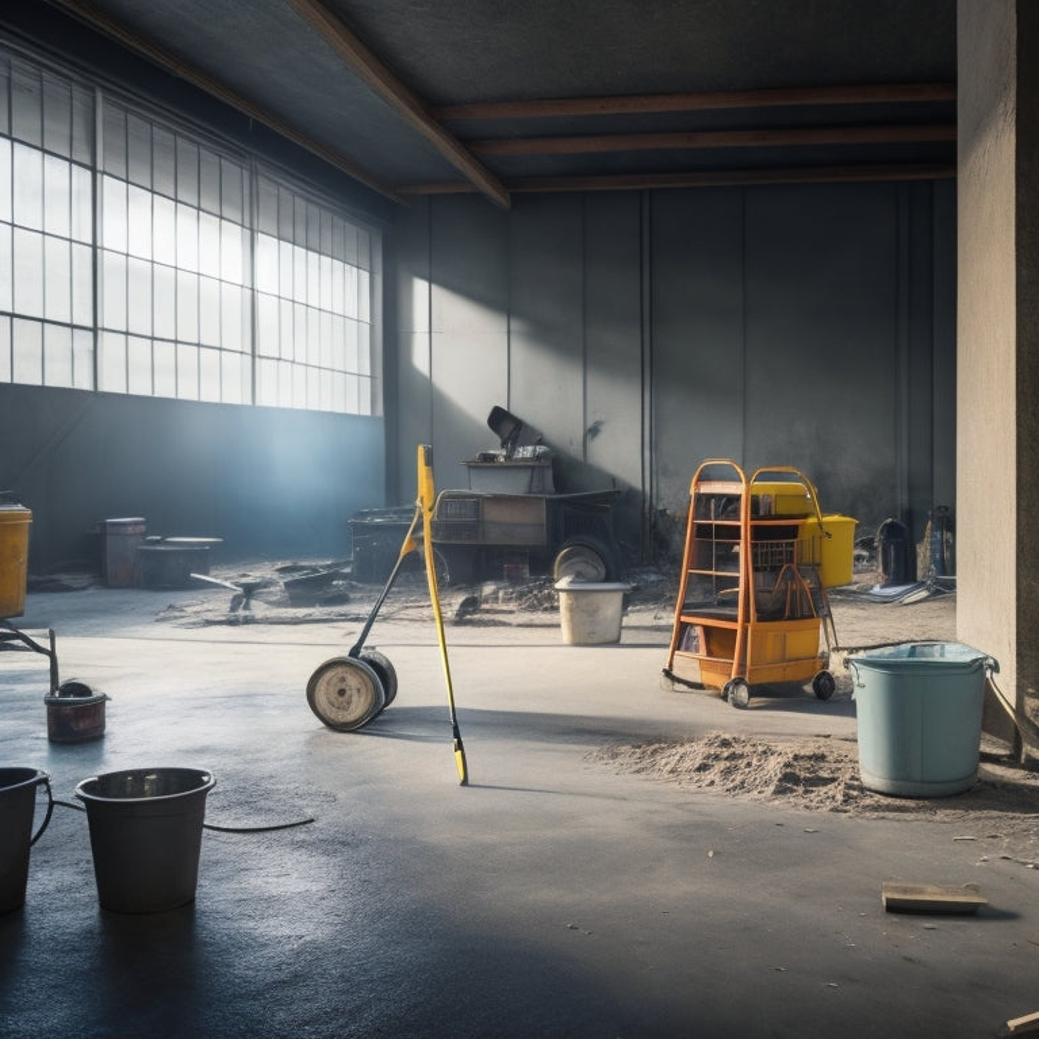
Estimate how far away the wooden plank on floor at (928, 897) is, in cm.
347.1
